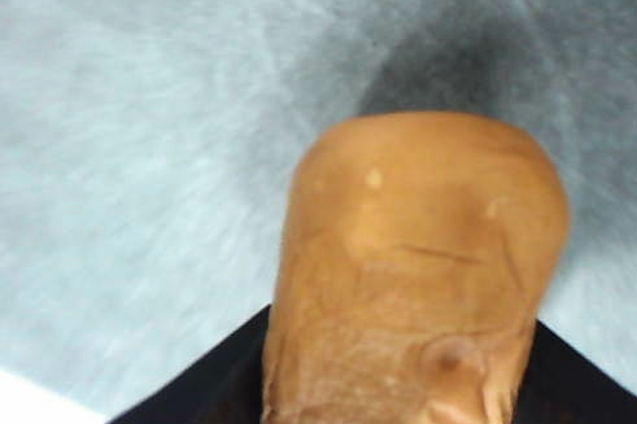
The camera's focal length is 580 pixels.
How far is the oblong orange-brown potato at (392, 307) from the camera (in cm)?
9.2
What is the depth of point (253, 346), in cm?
10.1
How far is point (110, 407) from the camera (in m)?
0.179
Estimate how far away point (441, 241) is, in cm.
8.7
